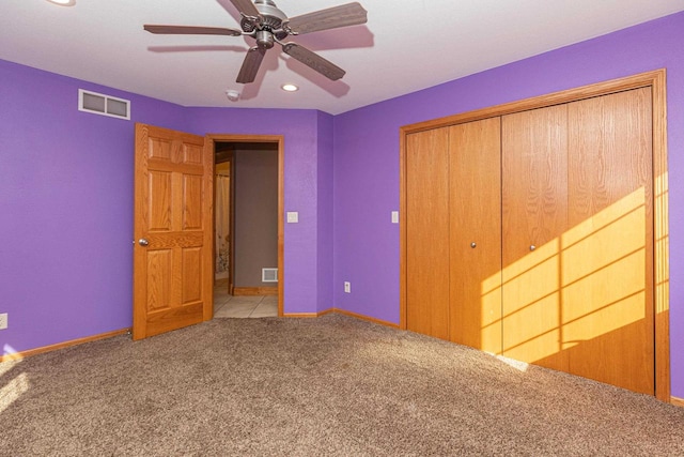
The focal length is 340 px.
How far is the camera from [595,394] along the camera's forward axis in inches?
85.0

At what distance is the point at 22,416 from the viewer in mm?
1892

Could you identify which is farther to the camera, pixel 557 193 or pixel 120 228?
pixel 120 228

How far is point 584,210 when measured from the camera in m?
2.38

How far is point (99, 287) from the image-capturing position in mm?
3162

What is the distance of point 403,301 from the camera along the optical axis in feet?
11.2

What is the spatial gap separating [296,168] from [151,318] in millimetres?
2108

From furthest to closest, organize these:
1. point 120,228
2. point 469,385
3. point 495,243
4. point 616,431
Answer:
point 120,228 > point 495,243 > point 469,385 > point 616,431

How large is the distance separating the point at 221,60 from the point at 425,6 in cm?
158

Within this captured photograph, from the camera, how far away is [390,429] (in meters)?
1.79

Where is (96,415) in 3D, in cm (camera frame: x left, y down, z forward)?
(138, 105, 190)

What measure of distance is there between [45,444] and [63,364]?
1.14 meters

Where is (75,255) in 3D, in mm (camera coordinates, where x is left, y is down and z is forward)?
(2373, 238, 3010)

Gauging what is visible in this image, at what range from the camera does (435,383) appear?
229cm

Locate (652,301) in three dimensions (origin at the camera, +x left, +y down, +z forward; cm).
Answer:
(-195, 46, 213)

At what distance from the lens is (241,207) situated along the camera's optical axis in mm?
5129

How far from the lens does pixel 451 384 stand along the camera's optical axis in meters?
2.28

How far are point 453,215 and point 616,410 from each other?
169 centimetres

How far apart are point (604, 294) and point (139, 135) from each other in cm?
396

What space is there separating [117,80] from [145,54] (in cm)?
73

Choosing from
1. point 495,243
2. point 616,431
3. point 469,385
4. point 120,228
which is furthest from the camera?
point 120,228

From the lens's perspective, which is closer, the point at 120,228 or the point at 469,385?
the point at 469,385

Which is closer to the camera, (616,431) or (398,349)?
(616,431)
